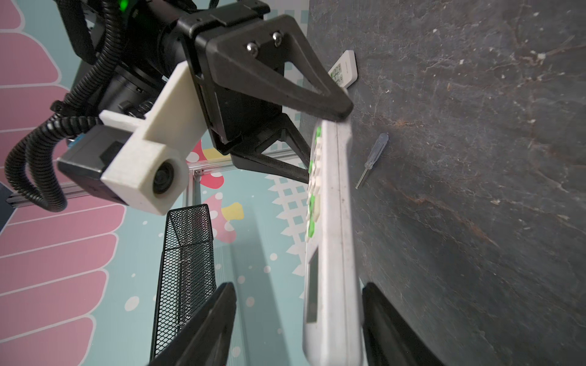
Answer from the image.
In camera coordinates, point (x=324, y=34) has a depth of 49 cm.
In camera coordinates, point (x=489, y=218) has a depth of 22 cm.
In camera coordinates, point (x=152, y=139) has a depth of 11 cm.
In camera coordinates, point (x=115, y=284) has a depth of 53 cm.
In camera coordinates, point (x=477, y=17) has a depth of 20 cm.
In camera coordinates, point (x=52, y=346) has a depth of 44 cm.
